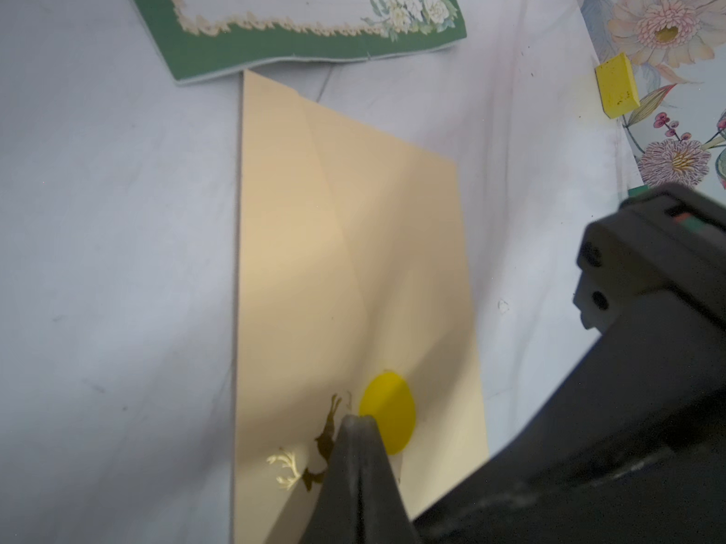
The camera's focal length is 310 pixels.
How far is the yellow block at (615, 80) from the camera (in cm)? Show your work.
True span ≈ 6.7 cm
Endpoints: (610, 59), (624, 114)
Apparent span = √((624 − 610)² + (114 − 59)²) = 57 px
Distance = focal length × true span ÷ apparent span = 310 × 6.7 ÷ 57 = 36.4 cm
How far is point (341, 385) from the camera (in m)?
0.096
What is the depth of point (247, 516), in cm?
7.6
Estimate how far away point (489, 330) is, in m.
0.155
